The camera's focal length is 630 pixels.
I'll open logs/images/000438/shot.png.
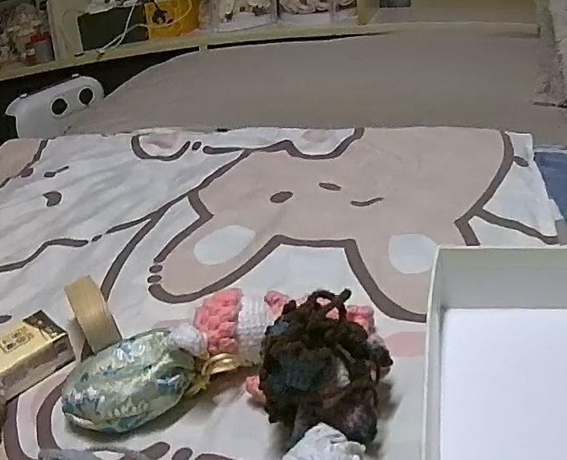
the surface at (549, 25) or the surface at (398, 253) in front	the surface at (398, 253)
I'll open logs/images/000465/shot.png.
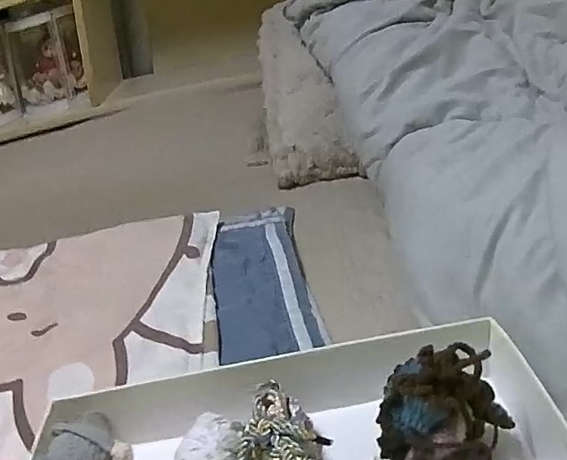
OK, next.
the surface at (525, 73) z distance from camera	619 millimetres
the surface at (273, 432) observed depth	352 millimetres
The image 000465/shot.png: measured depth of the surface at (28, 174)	1006 millimetres
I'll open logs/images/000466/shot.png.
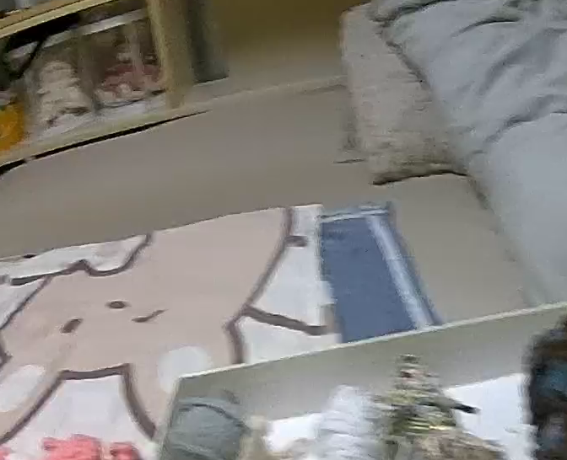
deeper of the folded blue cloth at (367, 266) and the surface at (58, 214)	the surface at (58, 214)
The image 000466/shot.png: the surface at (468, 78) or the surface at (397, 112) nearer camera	the surface at (468, 78)
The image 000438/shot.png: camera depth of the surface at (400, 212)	577 millimetres
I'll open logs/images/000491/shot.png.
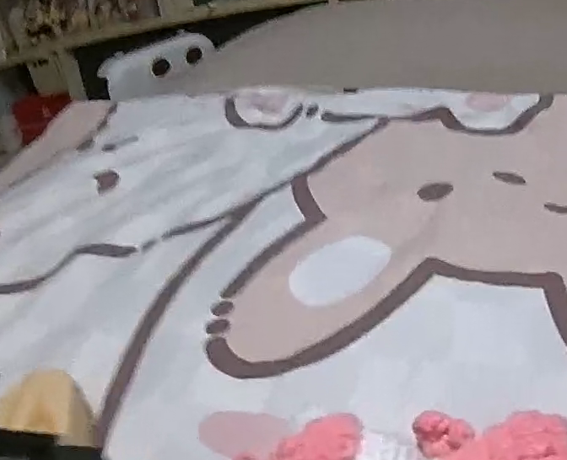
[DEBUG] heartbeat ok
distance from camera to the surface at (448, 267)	321 millimetres
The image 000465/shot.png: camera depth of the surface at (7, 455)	434 millimetres
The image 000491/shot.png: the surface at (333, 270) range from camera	338 millimetres
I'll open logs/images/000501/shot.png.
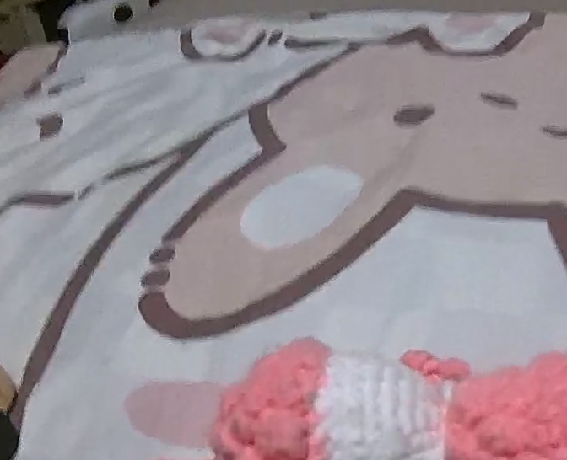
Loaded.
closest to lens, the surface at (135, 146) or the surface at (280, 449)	the surface at (280, 449)
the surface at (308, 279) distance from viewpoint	242 millimetres
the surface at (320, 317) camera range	224 millimetres
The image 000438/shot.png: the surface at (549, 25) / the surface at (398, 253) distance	736 millimetres
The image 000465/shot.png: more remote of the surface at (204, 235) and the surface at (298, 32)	the surface at (298, 32)
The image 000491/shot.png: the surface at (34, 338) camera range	344 millimetres
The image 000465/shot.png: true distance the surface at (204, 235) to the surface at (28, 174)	494 millimetres
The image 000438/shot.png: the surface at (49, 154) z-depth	817 millimetres
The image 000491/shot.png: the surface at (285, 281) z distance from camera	338 millimetres
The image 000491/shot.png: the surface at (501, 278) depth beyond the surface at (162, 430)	41 millimetres
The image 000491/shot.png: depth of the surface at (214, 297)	339 millimetres
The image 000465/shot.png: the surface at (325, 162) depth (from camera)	827 millimetres
